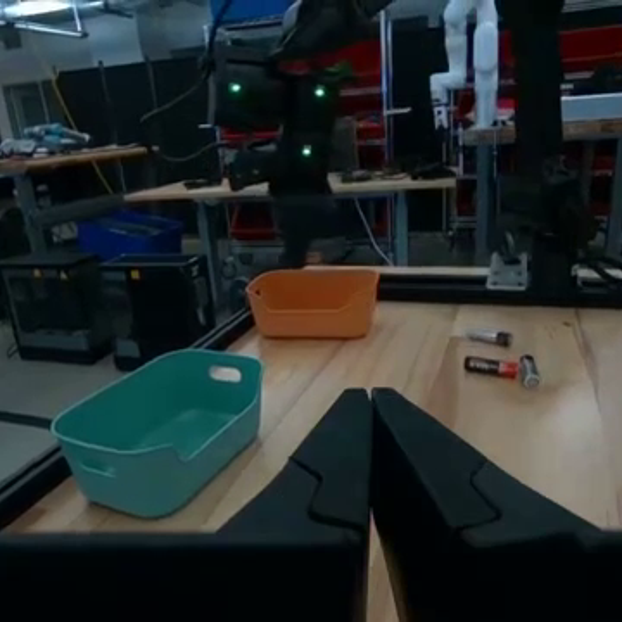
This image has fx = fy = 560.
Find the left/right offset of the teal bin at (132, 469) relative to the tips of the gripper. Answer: Left by 13 centimetres
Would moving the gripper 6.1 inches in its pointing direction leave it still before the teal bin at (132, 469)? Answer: Yes
